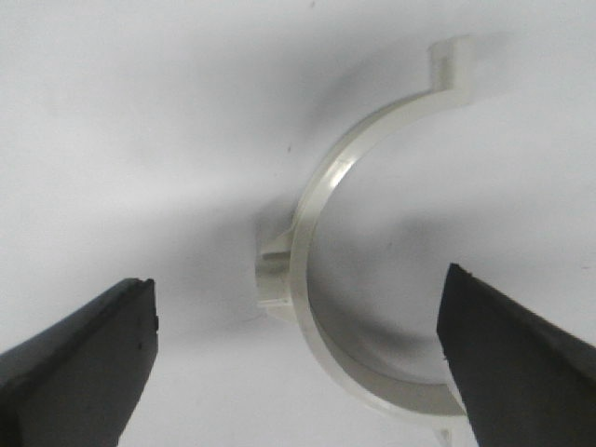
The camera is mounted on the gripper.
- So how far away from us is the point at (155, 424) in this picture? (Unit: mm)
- About 181 mm
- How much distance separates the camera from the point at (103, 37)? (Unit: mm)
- About 153 mm
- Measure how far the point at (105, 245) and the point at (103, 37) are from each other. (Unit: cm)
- About 7.2 cm
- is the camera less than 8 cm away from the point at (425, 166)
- Nope
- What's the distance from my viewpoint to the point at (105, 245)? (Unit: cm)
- About 16.7 cm
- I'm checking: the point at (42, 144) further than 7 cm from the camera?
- Yep
